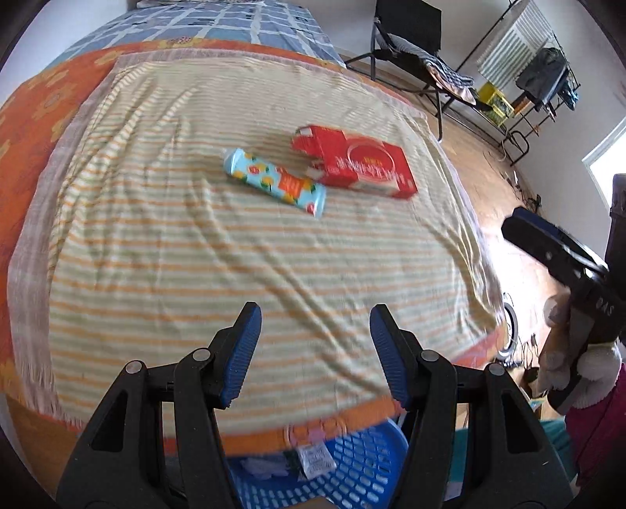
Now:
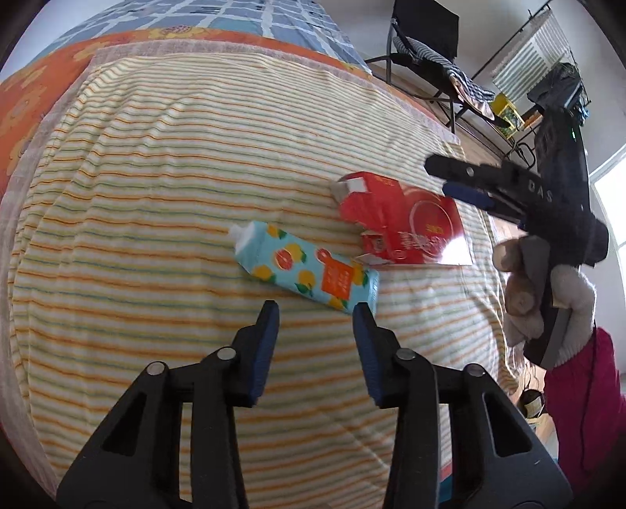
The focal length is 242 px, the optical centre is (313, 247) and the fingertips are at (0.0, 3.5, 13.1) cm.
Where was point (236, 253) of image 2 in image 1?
[224, 165]
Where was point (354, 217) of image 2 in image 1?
[301, 147]
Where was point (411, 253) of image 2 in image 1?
[346, 171]
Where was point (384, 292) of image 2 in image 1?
[330, 200]
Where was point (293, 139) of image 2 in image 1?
[267, 110]
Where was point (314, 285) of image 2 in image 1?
[273, 184]
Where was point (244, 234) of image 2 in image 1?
[229, 154]
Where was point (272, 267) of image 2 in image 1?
[245, 172]
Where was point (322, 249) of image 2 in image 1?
[280, 167]
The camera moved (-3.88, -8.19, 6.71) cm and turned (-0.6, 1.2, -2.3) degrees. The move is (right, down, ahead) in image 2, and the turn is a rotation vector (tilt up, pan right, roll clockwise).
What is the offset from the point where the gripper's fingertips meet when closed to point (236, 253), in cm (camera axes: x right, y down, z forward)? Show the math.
Match in image 1: (224, 165)
Lens distortion: too large to triangulate
Estimated depth ≈ 12.5 cm
Right of the camera ≈ -4.2 cm
Down from the camera ≈ 0.3 cm
From the fingertips = (right, down, depth) - fingertips = (-4.2, 0.3, 12.5) - (0.0, 3.5, 13.1) = (-4.2, -3.2, -0.6) cm
Is that point where the fingertips would close? no
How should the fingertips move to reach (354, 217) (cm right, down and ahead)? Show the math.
Match in image 1: (301, 147)
Lens distortion: too large to triangulate
Estimated depth ≈ 15.3 cm
Right of the camera = (x - centre x) · depth / focal length = (354 - 313) · 15.3 / 242 = 2.6 cm
Down from the camera = (y - centre y) · depth / focal length = (217 - 247) · 15.3 / 242 = -1.9 cm
From the fingertips = (right, down, depth) - fingertips = (2.6, -1.9, 15.3) - (0.0, 3.5, 13.1) = (2.6, -5.4, 2.2) cm
Is that point where the fingertips would close? no
